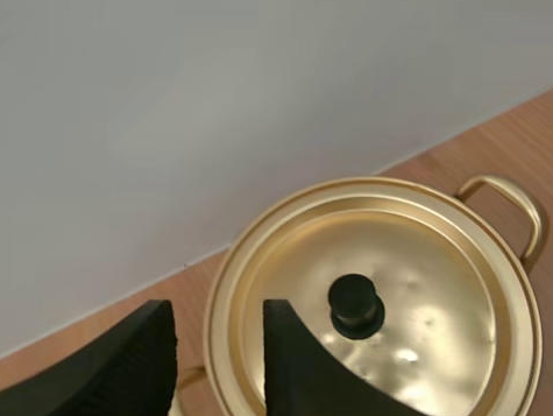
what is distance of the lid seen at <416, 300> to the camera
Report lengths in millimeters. 232 millimeters
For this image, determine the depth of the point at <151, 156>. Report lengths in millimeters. 265 millimeters
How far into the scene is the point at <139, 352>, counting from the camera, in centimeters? 9.5 centimeters
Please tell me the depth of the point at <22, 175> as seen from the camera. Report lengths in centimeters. 23.8 centimeters
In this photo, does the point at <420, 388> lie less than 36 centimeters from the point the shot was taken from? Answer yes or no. Yes
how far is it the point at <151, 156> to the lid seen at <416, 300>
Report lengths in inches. 6.6 inches
